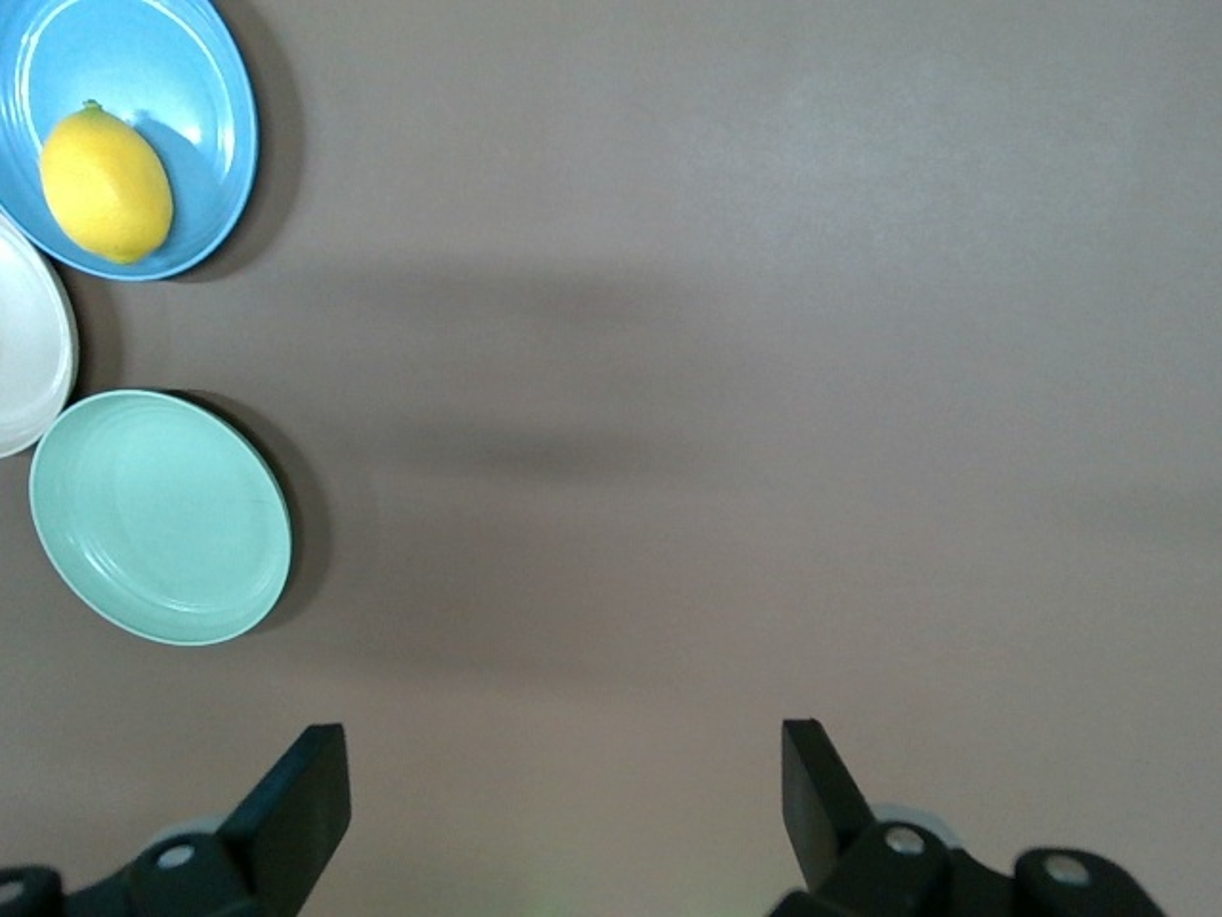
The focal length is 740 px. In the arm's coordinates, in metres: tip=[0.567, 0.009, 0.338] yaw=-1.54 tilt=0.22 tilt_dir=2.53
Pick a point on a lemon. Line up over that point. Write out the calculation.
Lemon: pixel (107, 184)
Where the gripper would land: (662, 402)
Gap right in the picture: about -0.319 m
Gap up in the picture: about 0.139 m
Picture right, in the arm's axes = (cos(yaw), sin(yaw)) = (cos(-1.54), sin(-1.54)) = (0.031, -1.000)
Picture up, in the arm's axes = (-sin(yaw), cos(yaw)) = (1.000, 0.031)
Move = gap right * picture right + gap up * picture up = -0.319 * (0.031, -1.000) + 0.139 * (1.000, 0.031) = (0.129, 0.323) m
Goal = tip + move = (0.567, 0.009) + (0.129, 0.323) = (0.696, 0.332) m
Length of the move = sqrt(0.129^2 + 0.323^2) = 0.348 m
Already lined up (within 0.02 m)? 0.348 >= 0.02, so no
